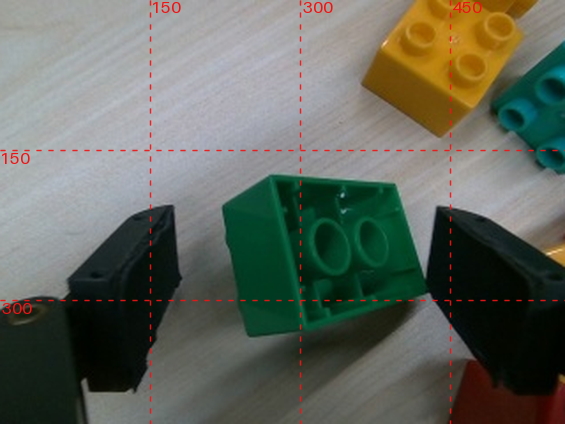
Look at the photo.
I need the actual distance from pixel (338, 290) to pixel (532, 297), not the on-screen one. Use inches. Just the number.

1.3

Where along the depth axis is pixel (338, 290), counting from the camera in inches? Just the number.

3.2

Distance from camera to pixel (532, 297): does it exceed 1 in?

Yes

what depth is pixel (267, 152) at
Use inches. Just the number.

4.7

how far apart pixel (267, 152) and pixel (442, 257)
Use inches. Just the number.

2.3

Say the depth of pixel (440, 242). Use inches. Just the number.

3.4

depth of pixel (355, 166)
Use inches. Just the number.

4.7

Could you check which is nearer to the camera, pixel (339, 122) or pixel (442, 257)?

pixel (442, 257)

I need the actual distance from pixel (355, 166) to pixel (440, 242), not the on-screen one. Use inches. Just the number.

1.6

